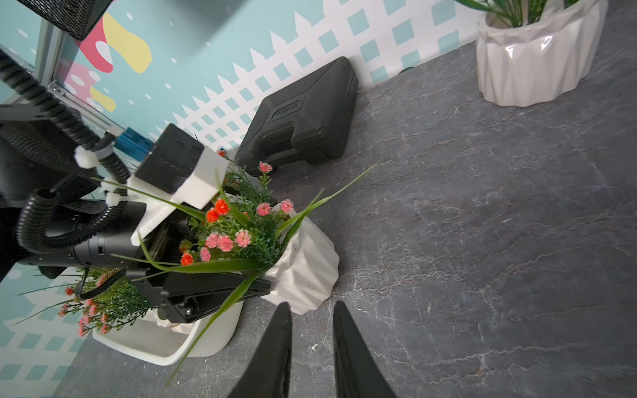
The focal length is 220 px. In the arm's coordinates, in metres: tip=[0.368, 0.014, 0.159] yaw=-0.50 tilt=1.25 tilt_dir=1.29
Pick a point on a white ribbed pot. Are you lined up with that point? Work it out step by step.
White ribbed pot: pixel (536, 58)
Going straight down, the gripper lands at: (410, 363)
Gap right in the picture ≈ 0.183 m
Gap up in the picture ≈ 0.195 m
Picture right, in the arm's axes = (cos(yaw), sin(yaw)) = (cos(-0.50), sin(-0.50)) = (0.878, -0.479)
Picture up, in the arm's axes = (-sin(yaw), cos(yaw)) = (0.479, 0.878)
Move = gap right * picture right + gap up * picture up = 0.183 * (0.878, -0.479) + 0.195 * (0.479, 0.878) = (0.254, 0.084) m
Target = tip + move = (0.368, 0.014) + (0.254, 0.084) = (0.622, 0.098) m
Distance to move = sqrt(0.254^2 + 0.084^2) = 0.268 m
Lined up (within 0.02 m)? 0.268 >= 0.02, so no
